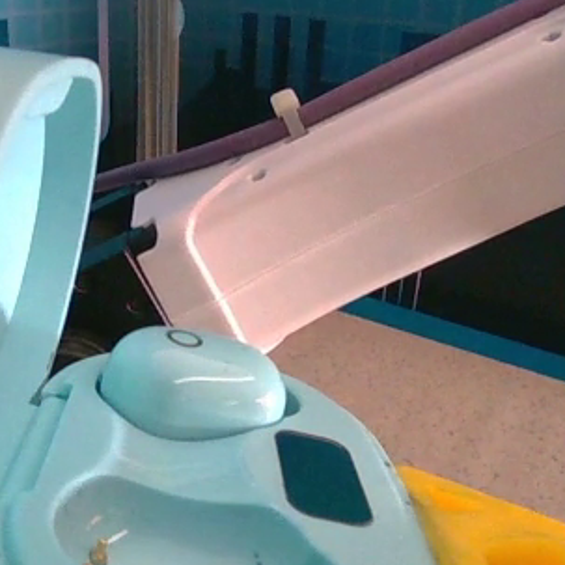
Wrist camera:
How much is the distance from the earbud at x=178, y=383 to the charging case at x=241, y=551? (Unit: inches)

Roughly 0.9 inches.

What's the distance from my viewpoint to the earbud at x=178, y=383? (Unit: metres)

About 0.093 metres.

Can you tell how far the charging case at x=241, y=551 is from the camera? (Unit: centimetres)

Somewhere near 7.5 centimetres.

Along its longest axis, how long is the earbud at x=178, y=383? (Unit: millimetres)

Around 25 millimetres long.

